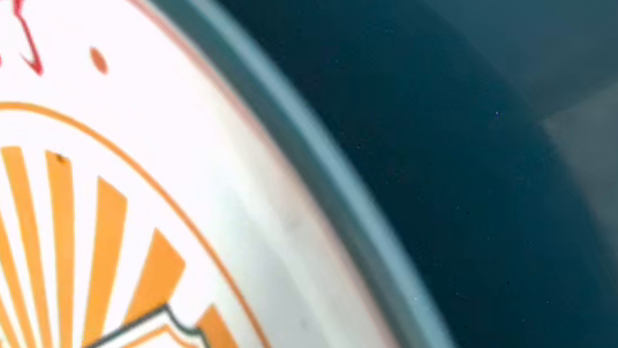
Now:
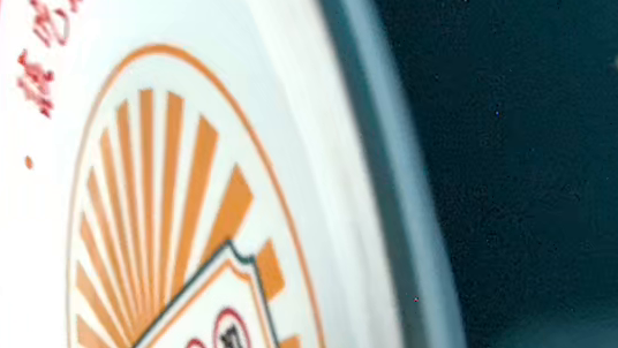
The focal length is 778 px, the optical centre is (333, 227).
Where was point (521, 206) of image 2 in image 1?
out of view
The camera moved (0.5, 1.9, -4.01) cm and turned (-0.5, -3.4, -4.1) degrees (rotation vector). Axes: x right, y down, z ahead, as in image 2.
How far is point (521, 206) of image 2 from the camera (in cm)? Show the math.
Same point in image 1: out of view, so can't triangulate
Depth by eye: about 12.0 cm
